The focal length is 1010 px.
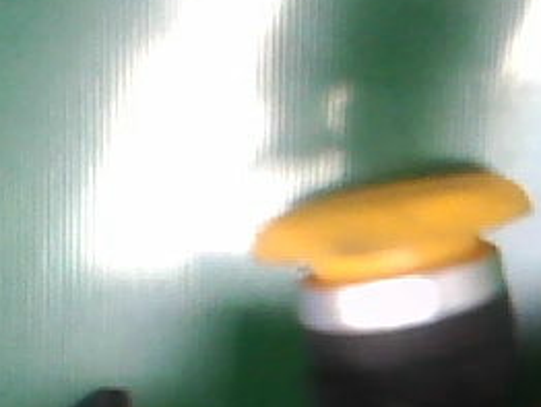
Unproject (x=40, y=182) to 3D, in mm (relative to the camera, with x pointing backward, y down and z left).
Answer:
(-167, -3, 36)

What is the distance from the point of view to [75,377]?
0.17 metres

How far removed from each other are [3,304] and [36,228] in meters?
0.01

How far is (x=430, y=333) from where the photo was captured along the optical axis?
13.5 centimetres

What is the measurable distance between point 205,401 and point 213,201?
0.106 ft

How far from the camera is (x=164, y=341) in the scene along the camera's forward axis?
0.544 feet

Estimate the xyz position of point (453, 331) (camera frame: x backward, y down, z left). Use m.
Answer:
(-0.135, 0.017, -0.025)

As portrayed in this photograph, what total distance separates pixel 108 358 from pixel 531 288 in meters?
0.07

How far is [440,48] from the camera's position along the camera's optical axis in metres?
0.16

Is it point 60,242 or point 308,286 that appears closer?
point 308,286

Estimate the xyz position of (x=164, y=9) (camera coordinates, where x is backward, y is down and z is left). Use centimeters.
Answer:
(-16.3, -3.0, 1.6)

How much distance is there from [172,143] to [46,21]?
0.03m

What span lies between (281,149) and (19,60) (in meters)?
0.04

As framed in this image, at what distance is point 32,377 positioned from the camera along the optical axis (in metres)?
0.17

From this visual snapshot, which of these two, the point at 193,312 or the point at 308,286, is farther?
the point at 193,312

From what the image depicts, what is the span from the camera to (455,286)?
136mm

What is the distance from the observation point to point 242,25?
0.529 ft

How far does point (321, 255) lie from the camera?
14.2cm

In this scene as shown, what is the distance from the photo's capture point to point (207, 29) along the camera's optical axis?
16.2 cm

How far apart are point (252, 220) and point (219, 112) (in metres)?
0.02
